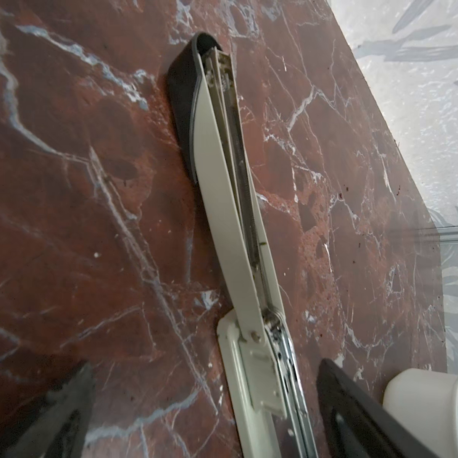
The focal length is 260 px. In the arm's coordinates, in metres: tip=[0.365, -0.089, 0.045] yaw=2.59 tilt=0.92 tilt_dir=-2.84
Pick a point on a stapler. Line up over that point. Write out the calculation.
Stapler: at (220, 199)
Spot straight below the gripper: (153, 355)
Gap right in the picture ≈ 0.021 m
Gap up in the picture ≈ 0.069 m
Picture right, in the arm's axes = (cos(yaw), sin(yaw)) = (cos(2.59), sin(2.59)) = (-0.852, 0.524)
Picture up, in the arm's axes = (-sin(yaw), cos(yaw)) = (-0.524, -0.852)
Move = gap right * picture right + gap up * picture up = 0.021 * (-0.852, 0.524) + 0.069 * (-0.524, -0.852) = (-0.054, -0.048) m
Target = tip + move = (0.365, -0.089) + (-0.054, -0.048) = (0.311, -0.137) m
Length of the move = sqrt((-0.054)^2 + (-0.048)^2) = 0.072 m
Lined up before the move (within 0.02 m)? 0.072 >= 0.02, so no
